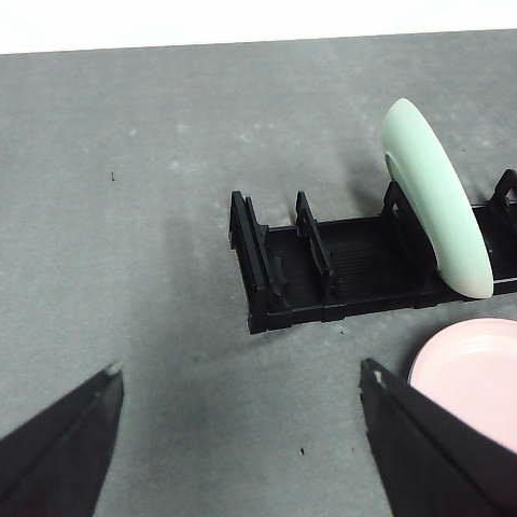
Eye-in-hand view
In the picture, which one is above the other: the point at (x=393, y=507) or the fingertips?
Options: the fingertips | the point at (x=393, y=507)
the fingertips
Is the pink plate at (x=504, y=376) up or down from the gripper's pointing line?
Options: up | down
down
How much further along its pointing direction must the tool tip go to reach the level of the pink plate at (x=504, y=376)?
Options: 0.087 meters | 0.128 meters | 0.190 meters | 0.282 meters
0.282 meters
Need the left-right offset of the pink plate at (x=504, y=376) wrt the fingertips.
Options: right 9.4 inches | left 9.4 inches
right 9.4 inches
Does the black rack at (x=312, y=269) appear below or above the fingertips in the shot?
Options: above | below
above
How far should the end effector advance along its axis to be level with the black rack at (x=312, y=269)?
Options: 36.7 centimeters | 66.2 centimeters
36.7 centimeters
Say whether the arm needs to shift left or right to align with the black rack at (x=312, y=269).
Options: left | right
right
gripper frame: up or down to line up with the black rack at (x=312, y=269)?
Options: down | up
down
